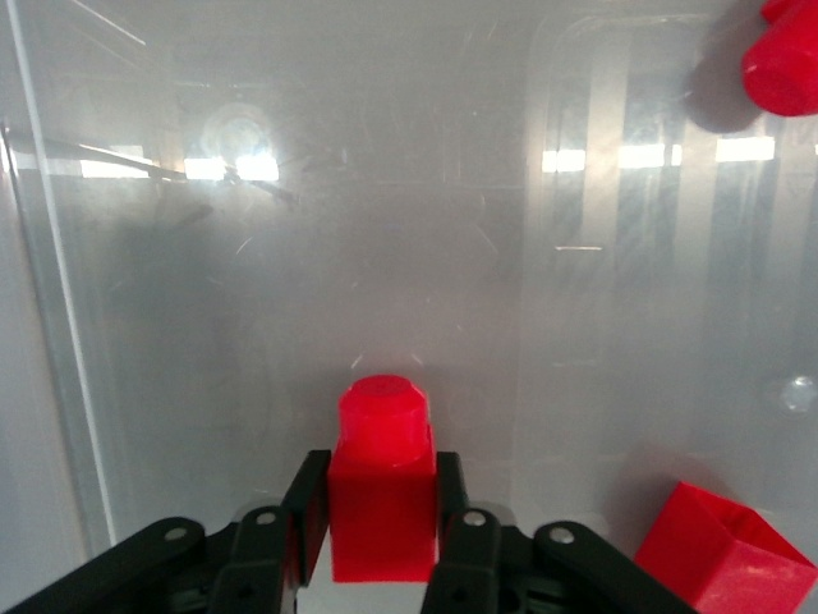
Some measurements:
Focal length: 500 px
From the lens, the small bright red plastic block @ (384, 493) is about 13.8 cm away.
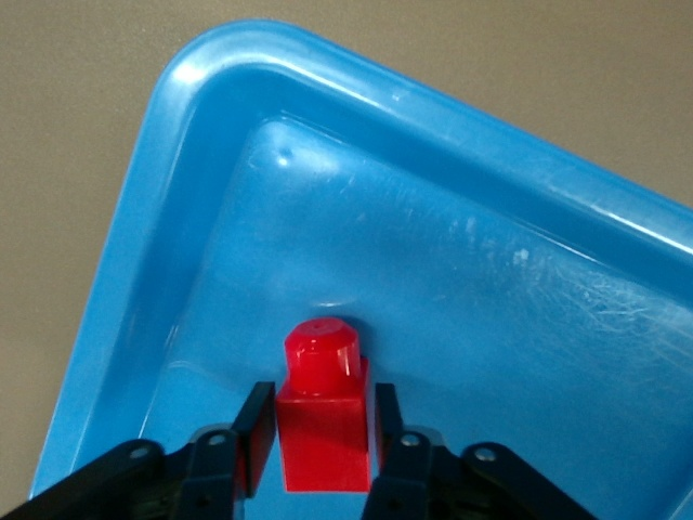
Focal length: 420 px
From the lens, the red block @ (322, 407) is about 14.0 cm away.
